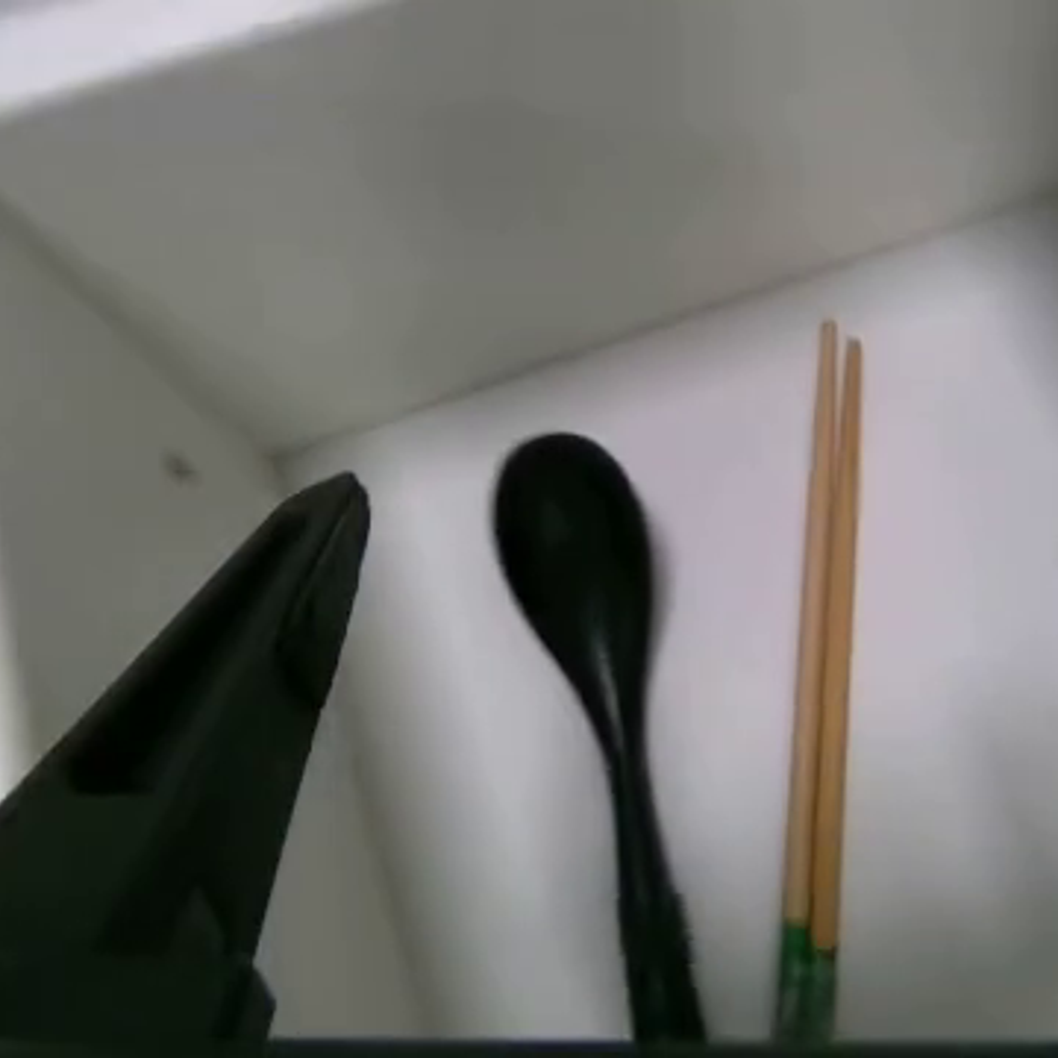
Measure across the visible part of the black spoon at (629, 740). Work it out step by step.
Real size ≈ 12.7 cm
Edges: (543, 436), (692, 961)
Size in pixels = √((692 - 543)² + (961 - 436)²) = 546 px
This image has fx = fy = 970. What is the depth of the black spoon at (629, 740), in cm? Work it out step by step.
Distance = focal length · real size / size in pixels = 970 · 12.7 / 546 = 22.6 cm
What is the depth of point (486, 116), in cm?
17.8
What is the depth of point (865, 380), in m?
0.254
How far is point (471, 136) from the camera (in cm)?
18.2
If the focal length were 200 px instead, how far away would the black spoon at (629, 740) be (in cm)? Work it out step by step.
Distance = focal length · real size / size in pixels = 200 · 12.7 / 546 = 4.7 cm
